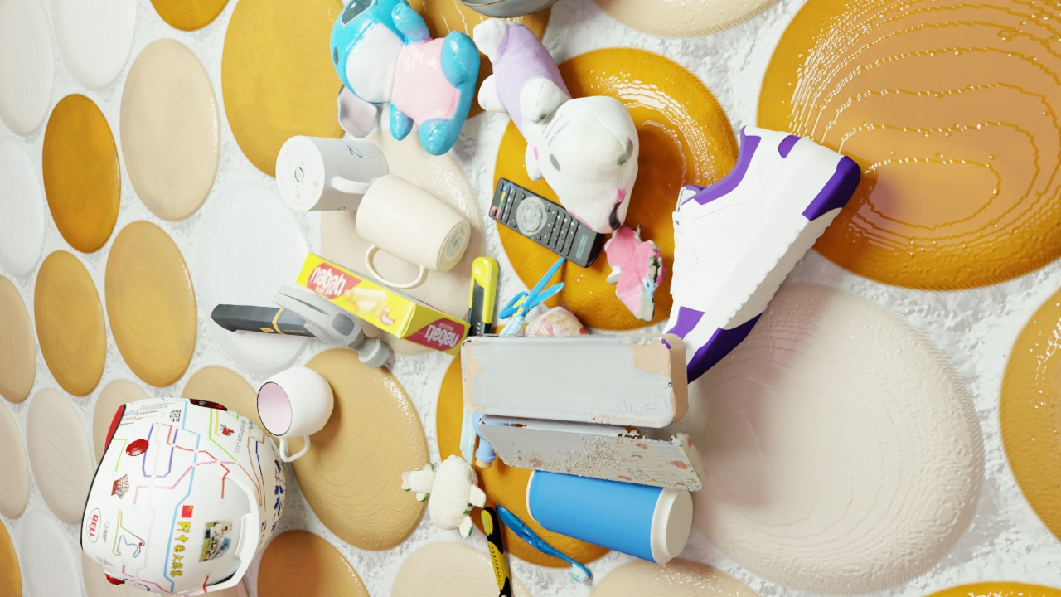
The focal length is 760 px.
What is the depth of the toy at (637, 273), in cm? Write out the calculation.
Opposite edges: (632, 228), (637, 318)
True span across the view ≈ 8.3 cm
Apparent span = √((637 − 632)² + (318 − 228)²) = 90 px
Distance from the camera = focal length × true span / apparent span = 760 × 8.3 / 90 = 70.1 cm
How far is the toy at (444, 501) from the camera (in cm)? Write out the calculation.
Opposite edges: (405, 471), (466, 538)
True span across the view ≈ 10.3 cm
Apparent span = √((466 − 405)² + (538 − 471)²) = 91 px
Distance from the camera = focal length × true span / apparent span = 760 × 10.3 / 91 = 86.0 cm
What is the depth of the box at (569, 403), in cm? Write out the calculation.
Opposite edges: (462, 403), (688, 402)
True span across the view ≈ 19.8 cm
Apparent span = √((688 − 462)² + (403 − 402)²) = 226 px
Distance from the camera = focal length × true span / apparent span = 760 × 19.8 / 226 = 66.6 cm
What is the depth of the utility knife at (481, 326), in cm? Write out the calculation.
Opposite edges: (484, 255), (471, 464)
True span across the view ≈ 23.0 cm
Apparent span = √((484 − 471)² + (464 − 255)²) = 209 px
Distance from the camera = focal length × true span / apparent span = 760 × 23.0 / 209 = 83.6 cm
